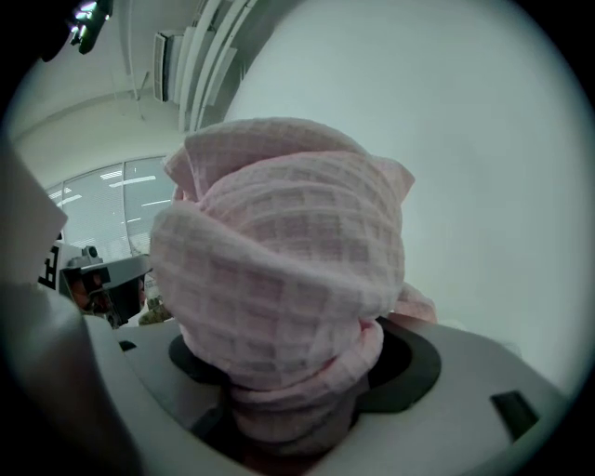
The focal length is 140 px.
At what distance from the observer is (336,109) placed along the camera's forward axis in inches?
14.41

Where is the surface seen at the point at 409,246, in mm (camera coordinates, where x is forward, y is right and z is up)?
(308, 283, -23)

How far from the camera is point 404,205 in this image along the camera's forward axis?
0.990ft

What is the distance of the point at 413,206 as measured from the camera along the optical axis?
11.33 inches

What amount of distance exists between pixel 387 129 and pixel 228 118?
65.53 inches

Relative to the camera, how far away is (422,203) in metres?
0.269

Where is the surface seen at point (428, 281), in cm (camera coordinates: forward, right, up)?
(27.7, 32.9, -11.1)

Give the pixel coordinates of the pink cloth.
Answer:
(284, 271)

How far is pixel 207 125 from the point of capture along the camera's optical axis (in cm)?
146.4

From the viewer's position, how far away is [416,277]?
29.9 cm

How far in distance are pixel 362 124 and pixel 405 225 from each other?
315 millimetres

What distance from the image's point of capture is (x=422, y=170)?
0.824 feet

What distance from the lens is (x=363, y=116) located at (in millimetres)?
314

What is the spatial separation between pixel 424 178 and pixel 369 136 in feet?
0.620
